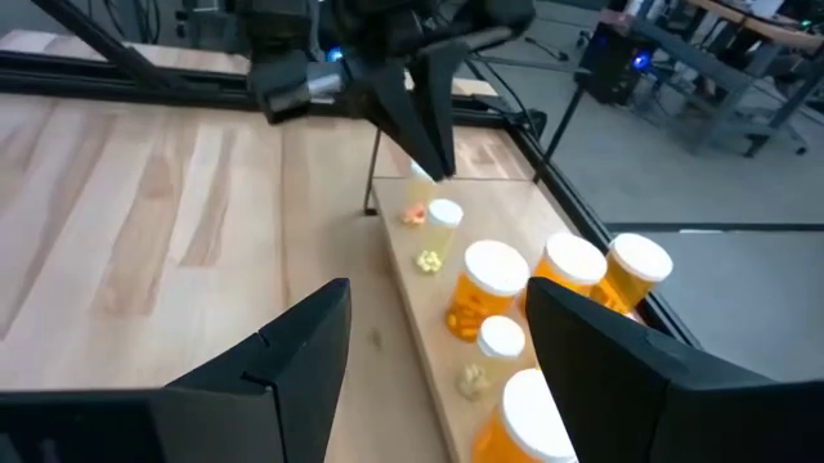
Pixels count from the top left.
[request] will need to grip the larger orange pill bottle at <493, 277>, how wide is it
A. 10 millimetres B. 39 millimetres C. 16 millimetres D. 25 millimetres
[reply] B
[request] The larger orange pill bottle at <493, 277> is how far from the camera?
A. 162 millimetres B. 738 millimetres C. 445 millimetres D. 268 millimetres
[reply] D
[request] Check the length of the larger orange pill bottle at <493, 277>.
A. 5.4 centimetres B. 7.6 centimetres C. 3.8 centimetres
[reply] B
